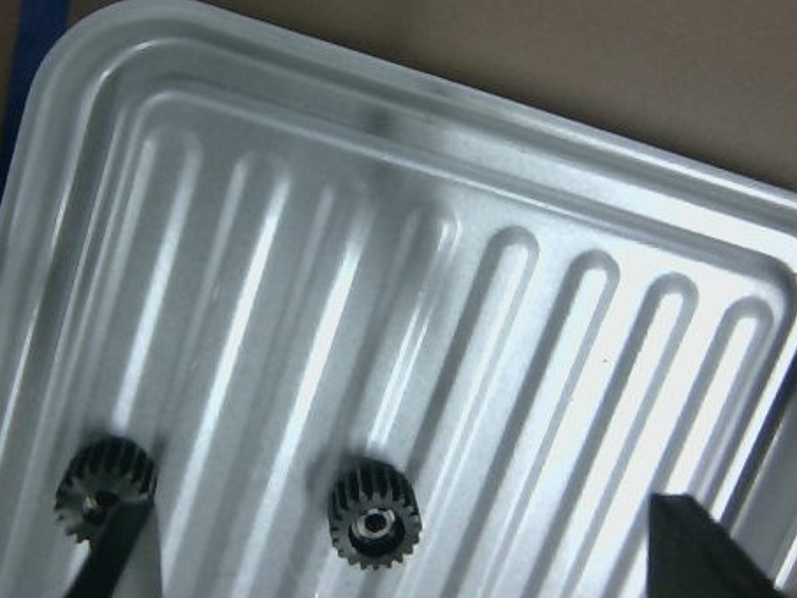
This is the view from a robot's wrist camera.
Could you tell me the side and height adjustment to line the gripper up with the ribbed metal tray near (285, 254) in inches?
Left: 0.9 inches, up: 1.9 inches.
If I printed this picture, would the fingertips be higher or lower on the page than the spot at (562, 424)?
Lower.
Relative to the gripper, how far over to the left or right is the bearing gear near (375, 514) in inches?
Left: 0.1 inches.
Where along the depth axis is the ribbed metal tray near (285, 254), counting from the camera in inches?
7.4 inches.
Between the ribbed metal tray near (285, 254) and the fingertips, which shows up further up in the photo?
The ribbed metal tray near (285, 254).
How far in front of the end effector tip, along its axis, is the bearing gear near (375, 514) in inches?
1.3 inches.
